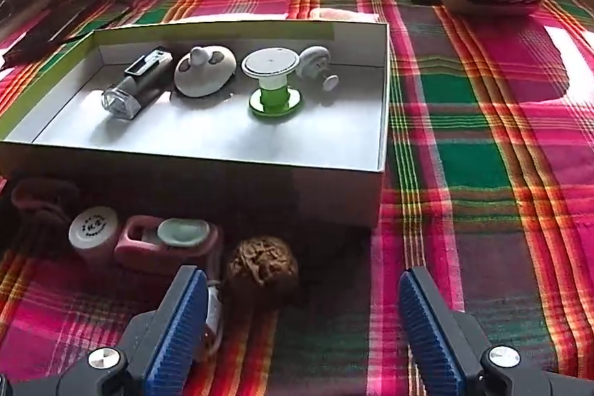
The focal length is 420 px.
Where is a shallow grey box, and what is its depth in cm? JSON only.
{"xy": [194, 160], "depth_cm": 18.0}
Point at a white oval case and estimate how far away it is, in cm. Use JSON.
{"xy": [204, 71], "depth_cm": 27.3}
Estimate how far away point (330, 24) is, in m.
0.275
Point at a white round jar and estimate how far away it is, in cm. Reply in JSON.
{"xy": [96, 233], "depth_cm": 17.6}
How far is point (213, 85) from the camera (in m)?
0.273
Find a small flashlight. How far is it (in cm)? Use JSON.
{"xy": [136, 86], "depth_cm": 26.5}
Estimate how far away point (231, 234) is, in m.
0.193
